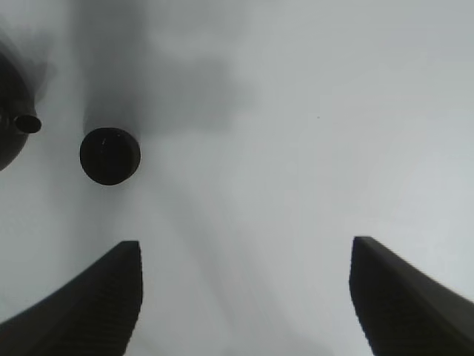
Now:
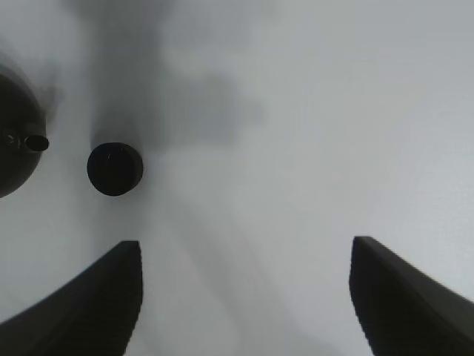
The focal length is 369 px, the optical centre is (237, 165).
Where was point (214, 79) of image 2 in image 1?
[222, 67]
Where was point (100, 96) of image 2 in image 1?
[96, 76]
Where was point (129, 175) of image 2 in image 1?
[124, 163]
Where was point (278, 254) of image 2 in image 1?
[276, 253]
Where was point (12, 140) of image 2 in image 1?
[0, 119]
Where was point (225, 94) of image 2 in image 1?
[232, 84]
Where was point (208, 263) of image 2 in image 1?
[202, 258]
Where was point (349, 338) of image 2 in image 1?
[341, 339]
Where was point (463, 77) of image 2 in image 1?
out of view
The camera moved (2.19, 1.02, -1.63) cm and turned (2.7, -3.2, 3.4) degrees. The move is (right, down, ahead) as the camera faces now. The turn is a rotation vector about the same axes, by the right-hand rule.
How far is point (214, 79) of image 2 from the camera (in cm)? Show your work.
Match in image 1: (222, 67)
Lens distortion: small
With the camera's turn undone = (222, 67) rotated by (-2.7, 3.2, -3.4) degrees = (237, 86)
Disparity in x = 237 - 214 = 23 px
Pixels from centre = 237 - 237 = 0 px
Depth = (focal length * move right - pixels from centre * move ahead) / disparity = (369 * 2.19 - 0 * (-1.63)) / 23 = (808.11 - 0) / 23 = 808.11 / 23 = 35.1 cm
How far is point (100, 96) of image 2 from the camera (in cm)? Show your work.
Match in image 1: (96, 76)
Lens distortion: small
With the camera's turn undone = (96, 76) rotated by (-2.7, 3.2, -3.4) degrees = (116, 103)
Disparity in x = 116 - 100 = 16 px
Pixels from centre = 116 - 237 = -121 px
Depth = (focal length * move right - pixels from centre * move ahead) / disparity = (369 * 2.19 - (-121) * (-1.63)) / 16 = (808.11 - 197.23) / 16 = 610.88 / 16 = 38.2 cm
